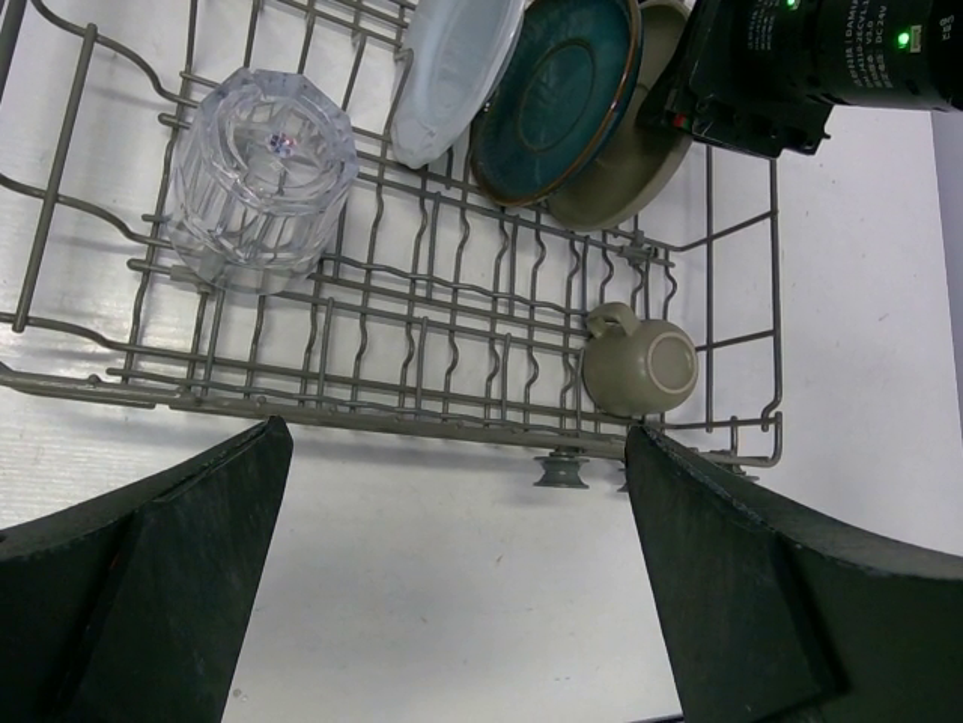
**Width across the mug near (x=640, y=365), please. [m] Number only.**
0.073

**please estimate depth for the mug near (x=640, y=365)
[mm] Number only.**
367

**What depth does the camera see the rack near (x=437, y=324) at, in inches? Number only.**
14.5

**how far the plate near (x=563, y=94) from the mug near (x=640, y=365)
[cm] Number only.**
16.5

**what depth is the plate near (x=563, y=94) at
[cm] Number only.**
32.9

